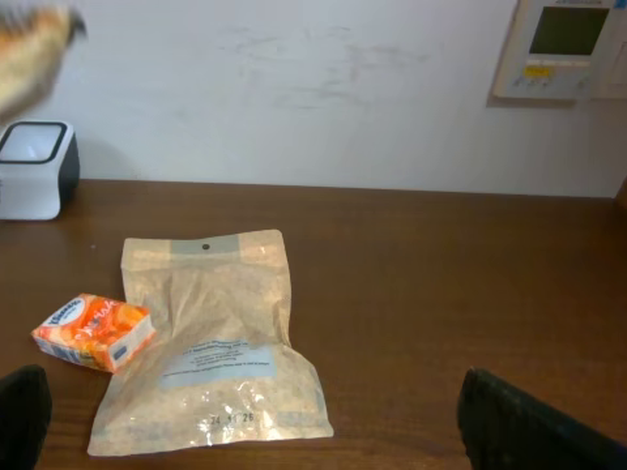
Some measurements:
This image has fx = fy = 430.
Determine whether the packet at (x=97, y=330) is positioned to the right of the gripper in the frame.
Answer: No
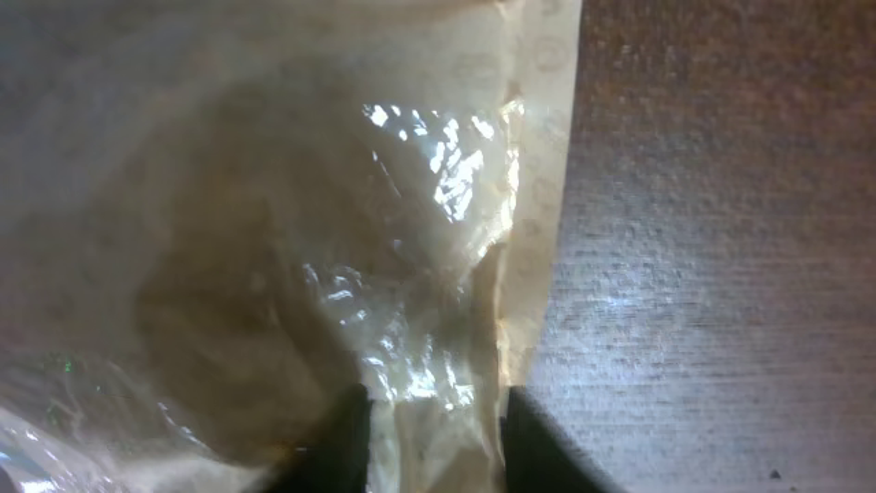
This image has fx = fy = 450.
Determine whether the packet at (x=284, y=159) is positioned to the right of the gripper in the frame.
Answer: No
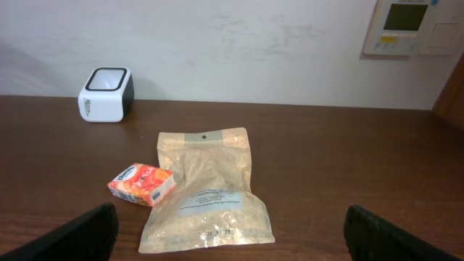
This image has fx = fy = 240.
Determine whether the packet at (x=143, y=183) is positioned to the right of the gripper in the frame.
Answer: No
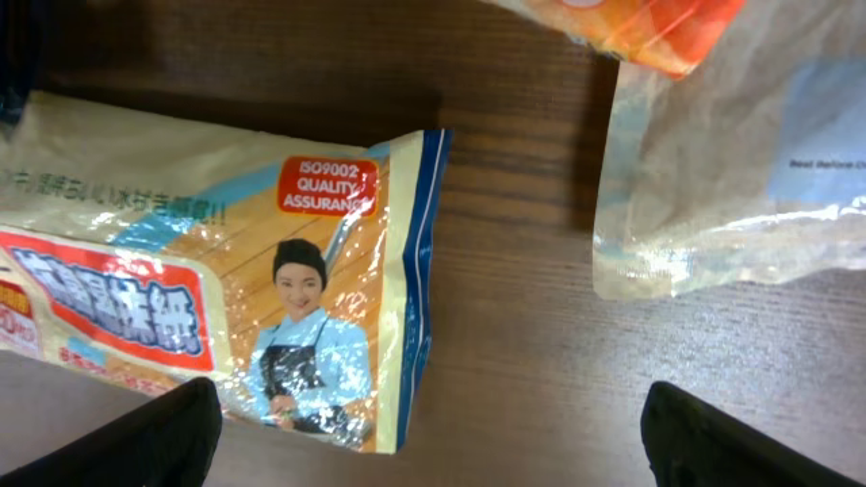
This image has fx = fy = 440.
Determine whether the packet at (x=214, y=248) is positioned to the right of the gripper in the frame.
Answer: No
